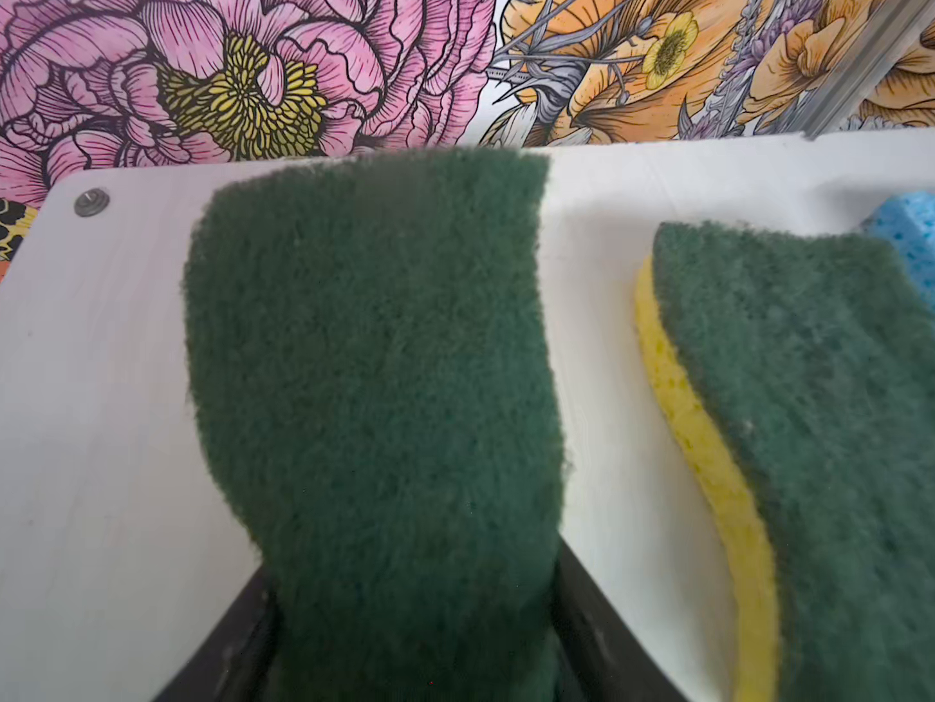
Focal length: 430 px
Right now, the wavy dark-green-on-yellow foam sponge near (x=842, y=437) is 9.3 centimeters from the gripper tips.
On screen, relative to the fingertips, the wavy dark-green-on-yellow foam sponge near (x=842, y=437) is higher.
